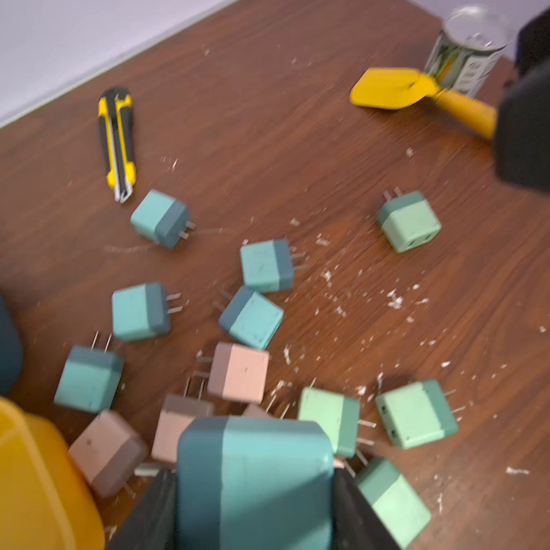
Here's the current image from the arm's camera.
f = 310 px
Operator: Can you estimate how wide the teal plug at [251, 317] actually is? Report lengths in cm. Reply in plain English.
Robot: The estimated width of the teal plug at [251, 317] is 5 centimetres.
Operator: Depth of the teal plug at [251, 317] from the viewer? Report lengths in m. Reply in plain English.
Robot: The distance from the camera to the teal plug at [251, 317] is 0.27 metres.
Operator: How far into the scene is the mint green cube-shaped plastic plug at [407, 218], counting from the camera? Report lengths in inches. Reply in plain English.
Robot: The mint green cube-shaped plastic plug at [407, 218] sits 12 inches from the camera.
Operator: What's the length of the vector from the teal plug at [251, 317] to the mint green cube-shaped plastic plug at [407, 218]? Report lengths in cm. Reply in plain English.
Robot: A string stretched from the teal plug at [251, 317] to the mint green cube-shaped plastic plug at [407, 218] would measure 18 centimetres.
